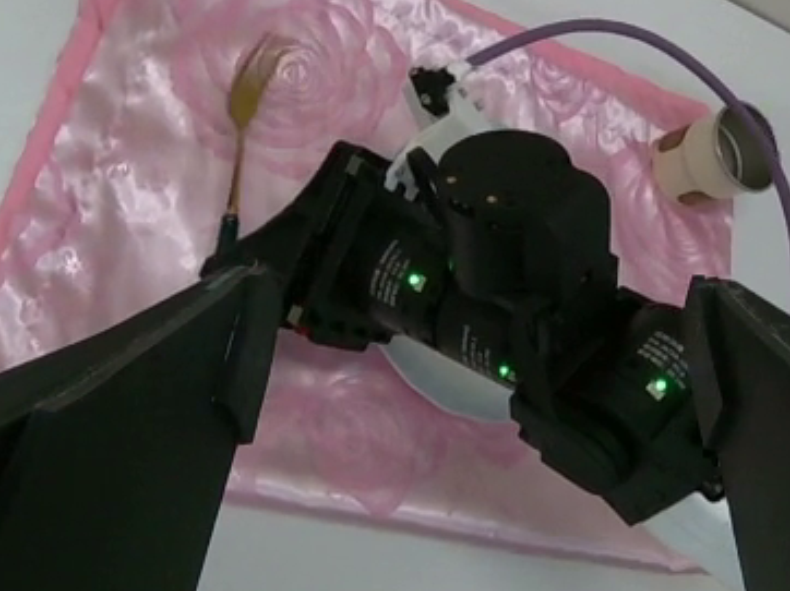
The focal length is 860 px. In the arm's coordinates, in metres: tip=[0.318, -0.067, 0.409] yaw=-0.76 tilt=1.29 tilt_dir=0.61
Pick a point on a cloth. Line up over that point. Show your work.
Cloth: pixel (105, 221)
Spot straight below the gripper: (81, 428)
Offset right in the picture ≈ -0.007 m, after correcting for the viewing angle (in raw pixels, the point is right of the landing spot)
Offset up in the picture ≈ 0.113 m
Picture right, in the arm's axes = (cos(yaw), sin(yaw)) = (cos(-0.76), sin(-0.76)) = (0.725, -0.689)
Picture up, in the arm's axes = (-sin(yaw), cos(yaw)) = (0.689, 0.725)
Move = offset right × picture right + offset up × picture up = -0.007 × (0.725, -0.689) + 0.113 × (0.689, 0.725) = (0.073, 0.087) m
New position = tip + move = (0.318, -0.067) + (0.073, 0.087) = (0.391, 0.020) m
Length of the move = √(0.073² + 0.087²) = 0.114 m
Lined up before moving (within 0.02 m)? 0.114 ≥ 0.02, so no
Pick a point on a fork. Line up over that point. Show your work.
Fork: pixel (256, 68)
Spot straight below the gripper: (81, 428)
Offset right in the picture ≈ 0.066 m
Offset up in the picture ≈ 0.230 m
Picture right, in the arm's axes = (cos(yaw), sin(yaw)) = (cos(-0.76), sin(-0.76)) = (0.725, -0.689)
Picture up, in the arm's axes = (-sin(yaw), cos(yaw)) = (0.689, 0.725)
Move = offset right × picture right + offset up × picture up = 0.066 × (0.725, -0.689) + 0.230 × (0.689, 0.725) = (0.206, 0.121) m
New position = tip + move = (0.318, -0.067) + (0.206, 0.121) = (0.524, 0.054) m
Length of the move = √(0.206² + 0.121²) = 0.239 m
Lined up before moving (within 0.02 m)? 0.239 ≥ 0.02, so no
